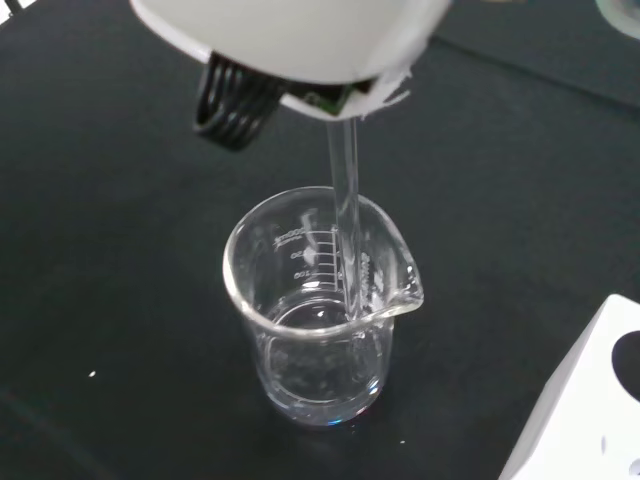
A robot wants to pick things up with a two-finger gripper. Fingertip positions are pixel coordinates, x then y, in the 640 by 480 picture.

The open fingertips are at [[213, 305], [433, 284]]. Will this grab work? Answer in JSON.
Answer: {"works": true}

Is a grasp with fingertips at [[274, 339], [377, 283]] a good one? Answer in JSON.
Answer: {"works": false, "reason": "too_narrow"}

